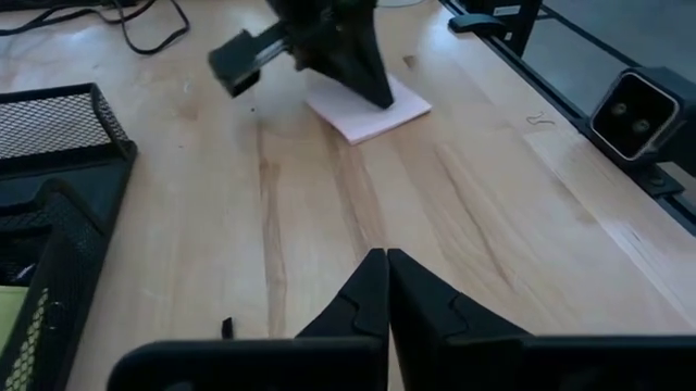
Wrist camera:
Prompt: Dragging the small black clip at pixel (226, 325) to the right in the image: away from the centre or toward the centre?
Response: Toward the centre.

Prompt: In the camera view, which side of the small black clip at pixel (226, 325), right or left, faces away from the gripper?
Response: Left.

